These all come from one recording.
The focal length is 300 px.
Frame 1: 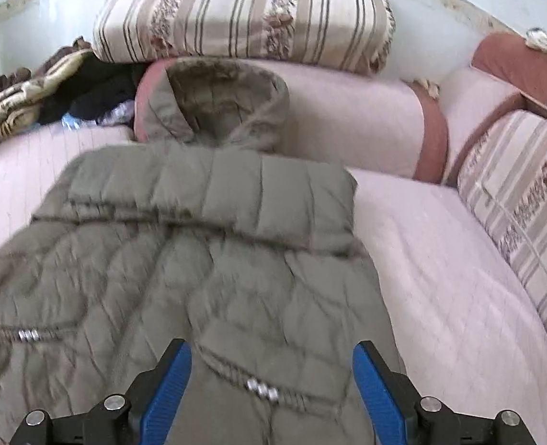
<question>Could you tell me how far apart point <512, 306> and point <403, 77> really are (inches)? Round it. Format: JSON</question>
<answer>{"result_in": 28}</answer>
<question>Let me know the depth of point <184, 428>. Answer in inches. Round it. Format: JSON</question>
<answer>{"result_in": 7}</answer>
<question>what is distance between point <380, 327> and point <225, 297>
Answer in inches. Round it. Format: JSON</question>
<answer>{"result_in": 6}</answer>
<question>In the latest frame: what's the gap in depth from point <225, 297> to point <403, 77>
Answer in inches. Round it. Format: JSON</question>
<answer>{"result_in": 19}</answer>
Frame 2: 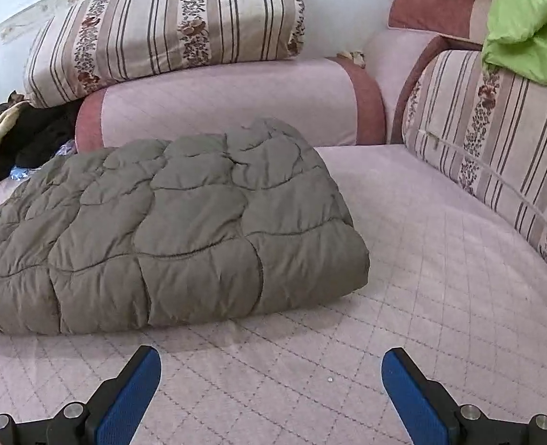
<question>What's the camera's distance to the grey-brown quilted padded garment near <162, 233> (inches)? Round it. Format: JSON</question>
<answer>{"result_in": 10}</answer>
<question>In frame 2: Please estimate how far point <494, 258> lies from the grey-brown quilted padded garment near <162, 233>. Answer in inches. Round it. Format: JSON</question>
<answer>{"result_in": 17}</answer>
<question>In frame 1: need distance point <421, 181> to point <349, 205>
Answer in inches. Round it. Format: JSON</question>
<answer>{"result_in": 15}</answer>
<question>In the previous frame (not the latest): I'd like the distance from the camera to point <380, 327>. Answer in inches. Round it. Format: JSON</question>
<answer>{"result_in": 11}</answer>
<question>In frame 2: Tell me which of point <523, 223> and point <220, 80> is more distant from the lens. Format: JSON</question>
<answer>{"result": "point <220, 80>"}</answer>
